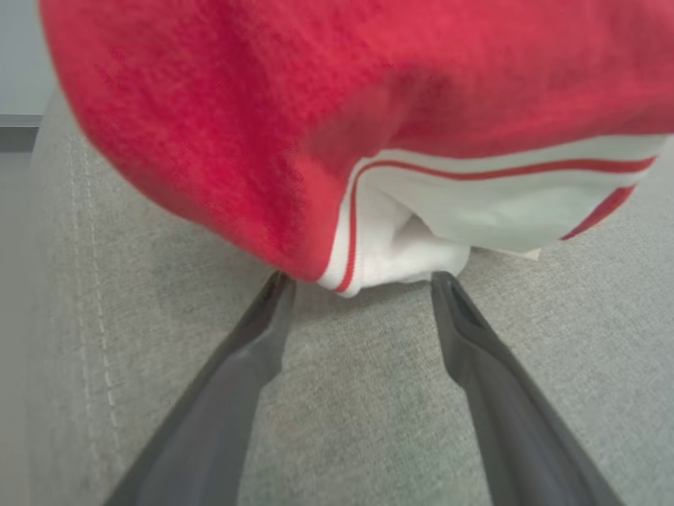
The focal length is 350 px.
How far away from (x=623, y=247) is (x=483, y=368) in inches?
8.23

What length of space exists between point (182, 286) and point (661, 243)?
0.308m

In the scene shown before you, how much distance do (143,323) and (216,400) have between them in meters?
0.078

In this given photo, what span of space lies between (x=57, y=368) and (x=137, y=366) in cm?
2.6

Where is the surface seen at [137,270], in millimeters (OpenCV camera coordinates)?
(-80, 7, 140)

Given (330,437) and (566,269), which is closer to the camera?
(330,437)

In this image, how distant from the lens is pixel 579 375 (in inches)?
5.67

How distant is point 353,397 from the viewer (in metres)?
0.117

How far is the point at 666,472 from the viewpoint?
0.130m

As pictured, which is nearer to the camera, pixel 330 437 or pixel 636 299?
pixel 330 437

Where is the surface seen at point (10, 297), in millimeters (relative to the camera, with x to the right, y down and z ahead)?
(-393, 54, 416)

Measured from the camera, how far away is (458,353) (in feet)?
0.269

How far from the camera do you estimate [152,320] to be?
131 mm

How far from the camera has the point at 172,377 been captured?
0.393 ft

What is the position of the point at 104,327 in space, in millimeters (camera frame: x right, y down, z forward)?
(-84, 27, 127)

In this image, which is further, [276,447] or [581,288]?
[581,288]

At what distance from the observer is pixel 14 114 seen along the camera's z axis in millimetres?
464

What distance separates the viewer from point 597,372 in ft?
0.486

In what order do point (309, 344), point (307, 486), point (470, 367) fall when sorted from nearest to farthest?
1. point (470, 367)
2. point (307, 486)
3. point (309, 344)

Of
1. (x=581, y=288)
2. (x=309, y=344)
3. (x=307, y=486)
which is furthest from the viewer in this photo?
(x=581, y=288)

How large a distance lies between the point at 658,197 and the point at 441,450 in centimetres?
30.3

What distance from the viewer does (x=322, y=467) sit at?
4.13 inches

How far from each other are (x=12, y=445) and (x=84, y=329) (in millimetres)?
356
